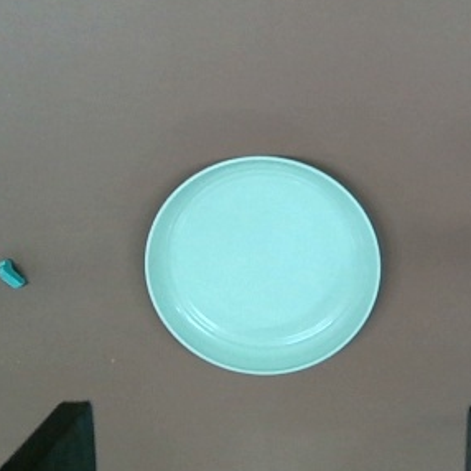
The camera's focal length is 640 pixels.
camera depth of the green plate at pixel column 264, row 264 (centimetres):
55.9
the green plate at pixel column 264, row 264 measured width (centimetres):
19.9
